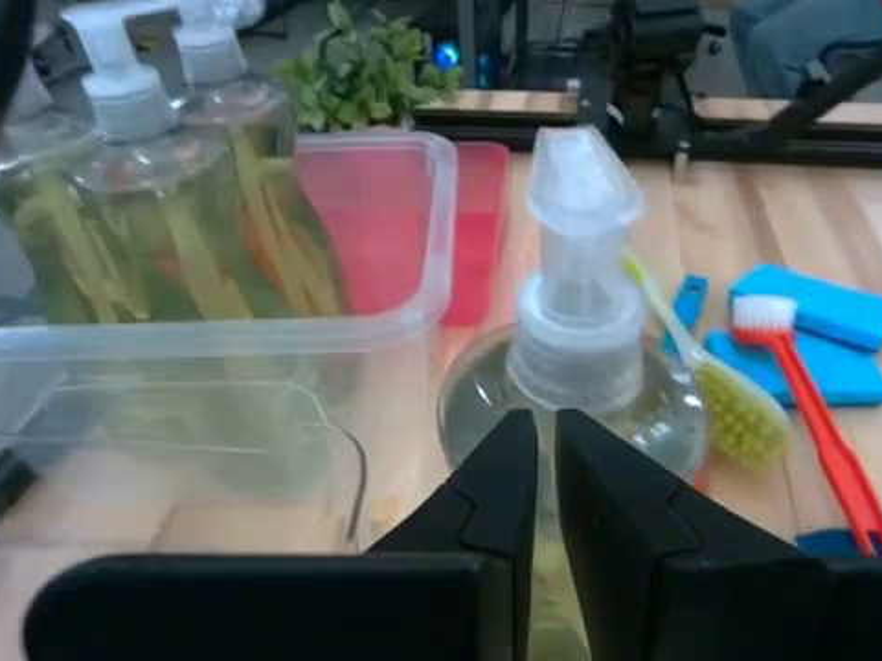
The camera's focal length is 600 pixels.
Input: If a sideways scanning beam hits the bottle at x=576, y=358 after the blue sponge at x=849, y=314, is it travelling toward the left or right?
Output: Left
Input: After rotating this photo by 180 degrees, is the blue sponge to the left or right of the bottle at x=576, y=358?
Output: Left
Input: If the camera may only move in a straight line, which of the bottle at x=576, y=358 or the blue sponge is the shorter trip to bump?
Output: The bottle
